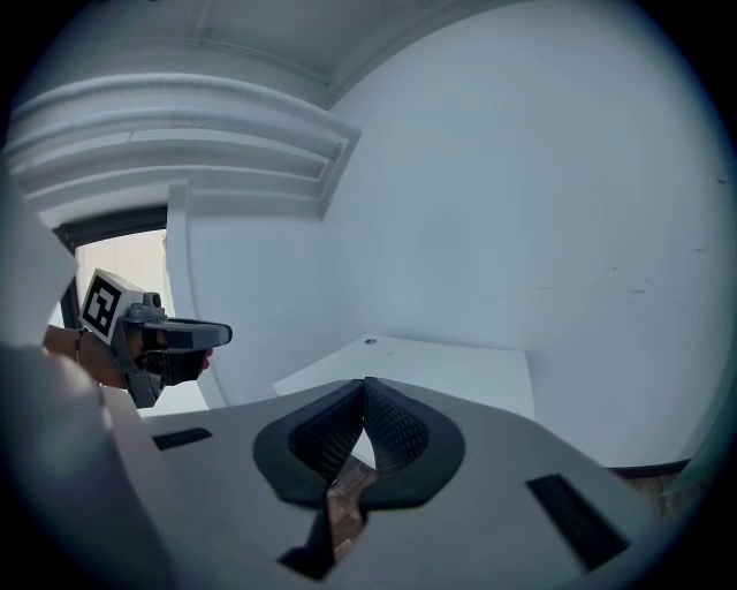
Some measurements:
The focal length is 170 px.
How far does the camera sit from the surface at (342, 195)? Depth: 42.2 inches.
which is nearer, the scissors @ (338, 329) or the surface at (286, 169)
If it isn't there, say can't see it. can't see it
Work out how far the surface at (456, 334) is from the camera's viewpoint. 28.3 inches.
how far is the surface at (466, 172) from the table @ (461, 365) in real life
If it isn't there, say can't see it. Approximately 29.4 inches.
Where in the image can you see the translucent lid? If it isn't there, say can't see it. can't see it
